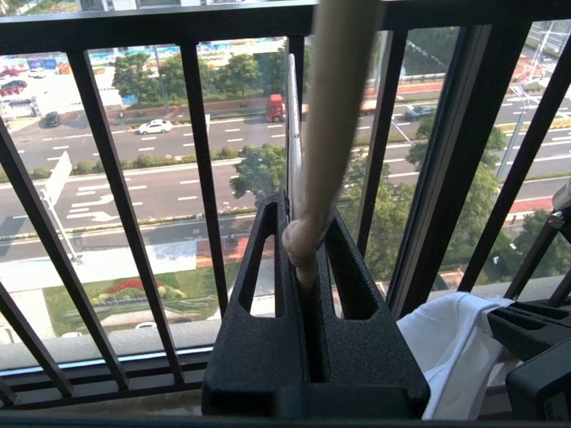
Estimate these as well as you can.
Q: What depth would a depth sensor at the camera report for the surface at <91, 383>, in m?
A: I'd estimate 0.728 metres.
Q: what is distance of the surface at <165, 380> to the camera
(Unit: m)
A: The surface at <165, 380> sits about 0.741 metres away.
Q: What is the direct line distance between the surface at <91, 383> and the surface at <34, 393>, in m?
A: About 0.109 metres apart.
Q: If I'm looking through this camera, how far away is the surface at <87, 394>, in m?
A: The depth is 0.711 metres.
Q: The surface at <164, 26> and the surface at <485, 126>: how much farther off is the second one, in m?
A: My estimate is 0.116 metres.
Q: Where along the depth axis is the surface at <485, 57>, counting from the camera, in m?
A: About 0.439 metres from the camera.
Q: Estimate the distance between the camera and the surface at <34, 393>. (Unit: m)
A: About 0.711 metres.
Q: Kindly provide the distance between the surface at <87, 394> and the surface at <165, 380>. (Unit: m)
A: Roughly 0.146 metres.
